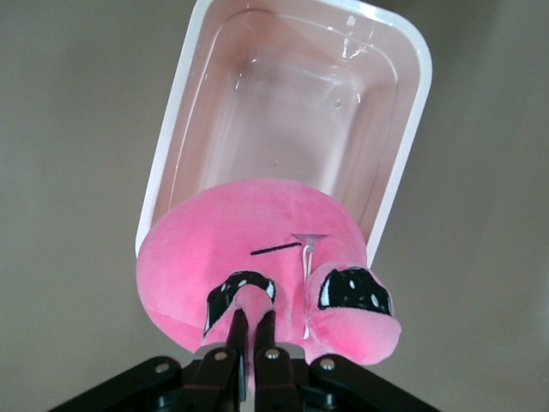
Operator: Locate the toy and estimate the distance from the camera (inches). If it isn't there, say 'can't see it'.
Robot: (258, 249), 7.9 inches
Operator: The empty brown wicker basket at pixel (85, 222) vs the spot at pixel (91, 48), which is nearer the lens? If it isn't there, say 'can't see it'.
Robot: can't see it
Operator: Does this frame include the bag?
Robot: no
